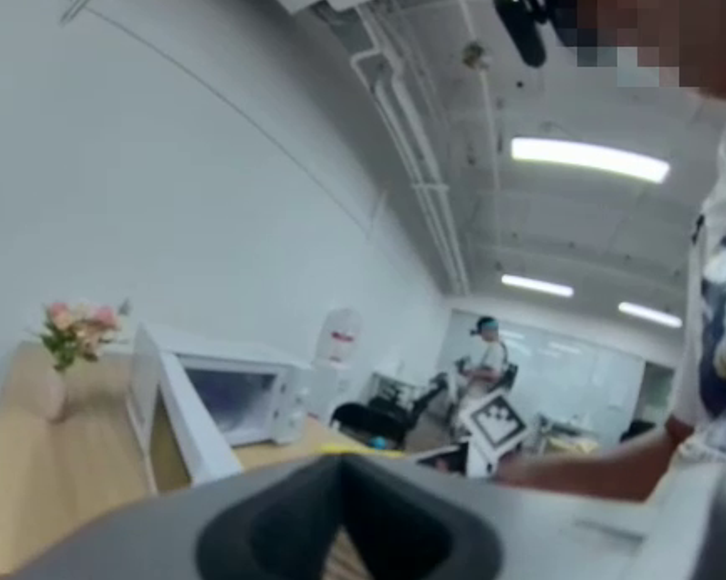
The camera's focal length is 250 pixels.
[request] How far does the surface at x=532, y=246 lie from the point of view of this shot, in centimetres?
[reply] 435.5 cm
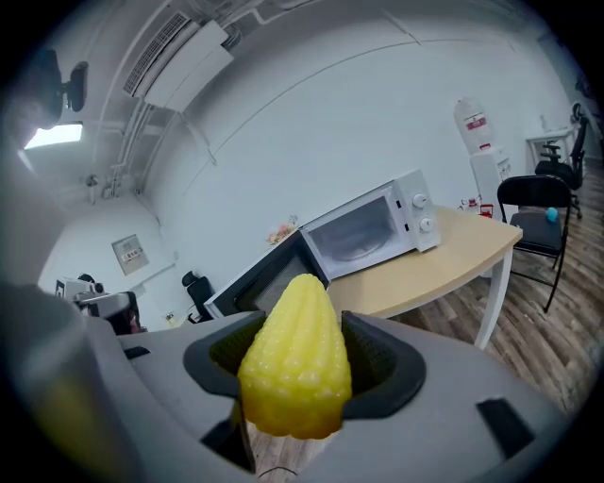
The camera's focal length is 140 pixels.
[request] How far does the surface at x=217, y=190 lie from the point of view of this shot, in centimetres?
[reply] 142.5 cm
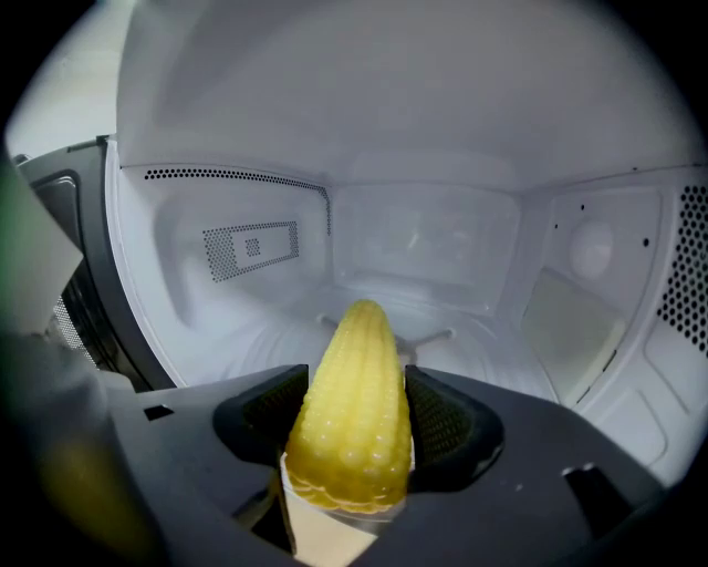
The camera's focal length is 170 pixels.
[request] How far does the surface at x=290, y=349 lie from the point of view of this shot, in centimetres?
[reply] 15.1 cm
